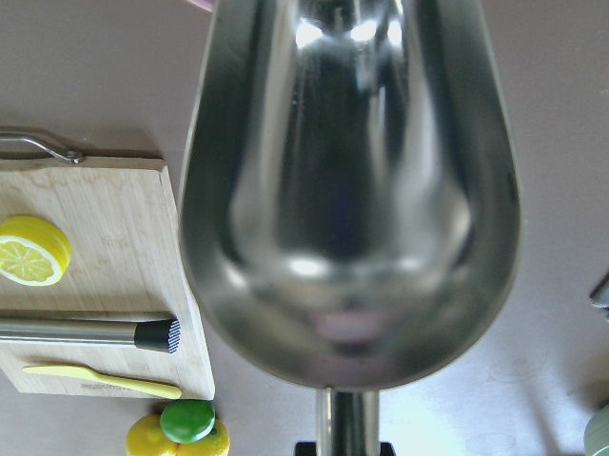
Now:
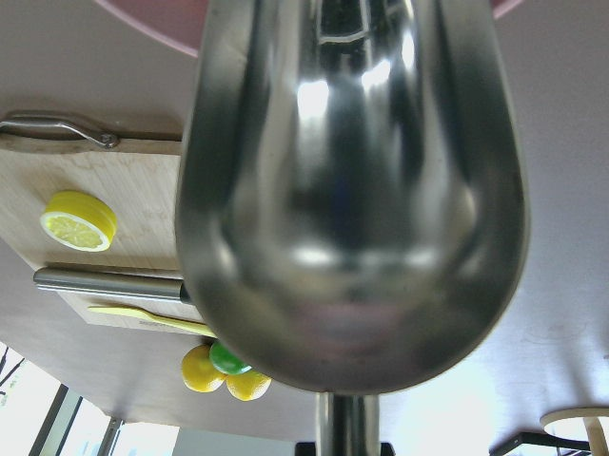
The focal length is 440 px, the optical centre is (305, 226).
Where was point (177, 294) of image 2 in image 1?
[131, 337]
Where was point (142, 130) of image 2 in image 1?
[109, 147]
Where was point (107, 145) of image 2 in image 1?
[71, 161]
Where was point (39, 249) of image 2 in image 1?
out of view
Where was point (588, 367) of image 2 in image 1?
[553, 407]
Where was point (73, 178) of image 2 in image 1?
[29, 199]
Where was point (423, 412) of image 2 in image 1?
out of view
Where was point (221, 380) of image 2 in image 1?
[172, 453]
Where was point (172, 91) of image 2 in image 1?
[146, 104]
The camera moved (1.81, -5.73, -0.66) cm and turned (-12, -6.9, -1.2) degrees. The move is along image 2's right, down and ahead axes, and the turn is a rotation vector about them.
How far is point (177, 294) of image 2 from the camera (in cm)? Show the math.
In image 1: (131, 337)
Lens distortion: small
With the camera's turn undone = (131, 337) rotated by (12, 6.9, 1.2) degrees = (193, 237)
Shift in y = 237 − 294 = -57 px
Pixels from centre = 237 − 226 = 11 px
Depth = (focal length × move down − pixels from centre × move ahead) ÷ shift = (440 × (-5.73) − 11 × (-0.66)) ÷ (-57) = (-2521.2 − (-7.26)) ÷ (-57) = -2513.94 ÷ (-57) = 44.1 cm
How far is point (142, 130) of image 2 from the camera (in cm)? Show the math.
In image 1: (109, 147)
Lens distortion: small
With the camera's turn undone = (109, 147) rotated by (12, 6.9, 1.2) degrees = (162, 49)
Shift in y = 49 − 130 = -81 px
Pixels from centre = 49 − 226 = -177 px
Depth = (focal length × move down − pixels from centre × move ahead) ÷ shift = (440 × (-5.73) − (-177) × (-0.66)) ÷ (-81) = (-2521.2 − 116.82) ÷ (-81) = -2638.02 ÷ (-81) = 32.6 cm
